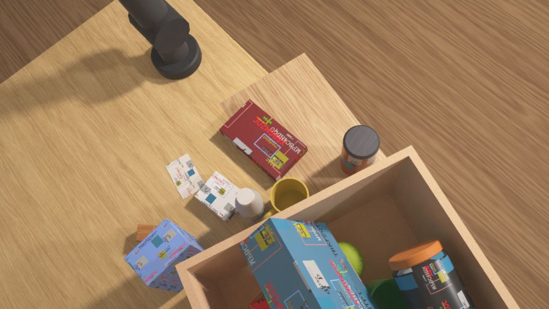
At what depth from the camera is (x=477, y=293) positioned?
0.693 m

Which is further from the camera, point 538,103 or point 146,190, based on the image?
point 538,103

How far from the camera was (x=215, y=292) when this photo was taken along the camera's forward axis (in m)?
0.795

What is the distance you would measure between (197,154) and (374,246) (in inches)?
16.03

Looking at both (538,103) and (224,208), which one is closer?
(224,208)

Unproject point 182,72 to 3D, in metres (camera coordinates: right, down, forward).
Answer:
(-0.204, -0.181, 1.004)

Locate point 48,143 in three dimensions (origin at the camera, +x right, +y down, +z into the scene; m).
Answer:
(-0.500, -0.024, 1.005)

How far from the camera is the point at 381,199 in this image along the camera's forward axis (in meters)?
0.892

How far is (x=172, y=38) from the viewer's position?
2.987 feet

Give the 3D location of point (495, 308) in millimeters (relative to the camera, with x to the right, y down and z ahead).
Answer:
(317, 220, 649)

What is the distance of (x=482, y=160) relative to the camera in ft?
5.181

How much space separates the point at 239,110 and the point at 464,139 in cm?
99.4

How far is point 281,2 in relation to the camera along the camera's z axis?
188.3cm

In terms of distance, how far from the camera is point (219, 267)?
30.16 inches

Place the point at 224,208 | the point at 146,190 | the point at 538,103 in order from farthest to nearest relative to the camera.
the point at 538,103, the point at 146,190, the point at 224,208

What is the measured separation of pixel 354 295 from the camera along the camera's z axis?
0.670 meters

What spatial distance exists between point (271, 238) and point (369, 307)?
7.41 inches

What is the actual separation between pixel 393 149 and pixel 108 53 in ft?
3.308

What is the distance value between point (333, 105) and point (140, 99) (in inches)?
16.94

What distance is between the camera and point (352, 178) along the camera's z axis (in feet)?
2.257

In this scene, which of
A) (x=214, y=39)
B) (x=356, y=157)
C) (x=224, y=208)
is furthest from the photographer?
(x=214, y=39)

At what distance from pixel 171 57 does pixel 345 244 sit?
0.540 m

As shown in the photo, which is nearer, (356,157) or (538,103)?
(356,157)
